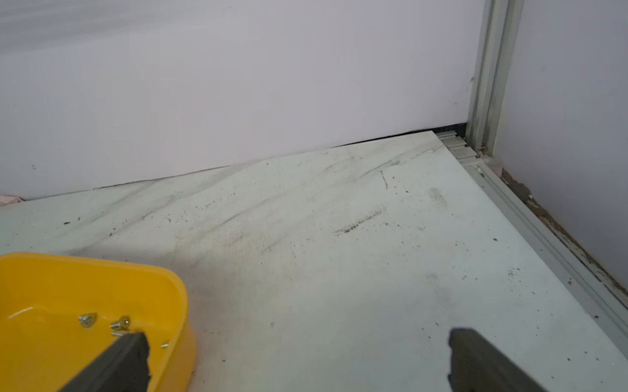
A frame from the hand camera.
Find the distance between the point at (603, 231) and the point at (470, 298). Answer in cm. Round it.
roughly 17 cm
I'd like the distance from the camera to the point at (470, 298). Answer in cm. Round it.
roughly 30 cm
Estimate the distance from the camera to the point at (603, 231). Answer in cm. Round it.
roughly 35 cm
